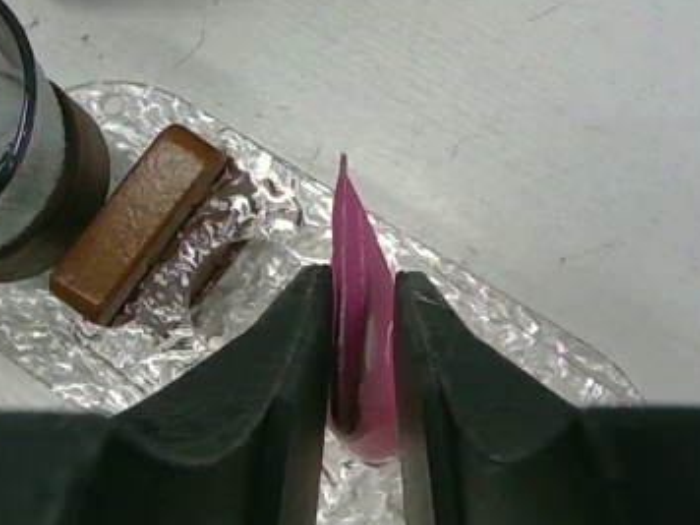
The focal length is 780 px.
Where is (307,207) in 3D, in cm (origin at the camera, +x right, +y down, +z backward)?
(-1.6, -2.1, -29.4)

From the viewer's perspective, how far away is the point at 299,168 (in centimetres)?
30.1

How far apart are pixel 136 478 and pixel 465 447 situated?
0.111 ft

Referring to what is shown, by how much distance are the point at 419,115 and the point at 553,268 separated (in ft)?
0.26

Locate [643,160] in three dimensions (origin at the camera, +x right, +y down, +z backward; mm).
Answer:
(114, -39, -292)

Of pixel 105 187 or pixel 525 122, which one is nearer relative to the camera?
pixel 105 187

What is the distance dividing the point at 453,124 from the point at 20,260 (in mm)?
162

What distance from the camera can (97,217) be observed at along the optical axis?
21.6 centimetres

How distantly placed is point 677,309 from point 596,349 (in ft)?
0.11

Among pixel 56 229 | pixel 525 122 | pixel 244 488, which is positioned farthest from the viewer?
pixel 525 122

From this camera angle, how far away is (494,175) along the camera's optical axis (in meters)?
0.30

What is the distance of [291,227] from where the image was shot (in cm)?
22.7

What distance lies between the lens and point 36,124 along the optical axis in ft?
0.63

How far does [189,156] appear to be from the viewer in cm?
21.7

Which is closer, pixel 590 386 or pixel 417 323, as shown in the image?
pixel 417 323

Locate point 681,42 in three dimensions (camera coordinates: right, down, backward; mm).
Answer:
(133, -88, -299)

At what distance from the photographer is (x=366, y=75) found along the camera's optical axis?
1.002 feet

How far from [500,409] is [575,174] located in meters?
0.23

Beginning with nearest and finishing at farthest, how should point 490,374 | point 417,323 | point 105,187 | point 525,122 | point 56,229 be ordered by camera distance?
point 490,374 → point 417,323 → point 56,229 → point 105,187 → point 525,122

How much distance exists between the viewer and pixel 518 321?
0.28 m

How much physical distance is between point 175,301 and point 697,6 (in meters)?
0.23

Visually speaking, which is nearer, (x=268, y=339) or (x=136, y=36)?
(x=268, y=339)

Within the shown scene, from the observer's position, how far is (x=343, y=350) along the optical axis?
0.446ft
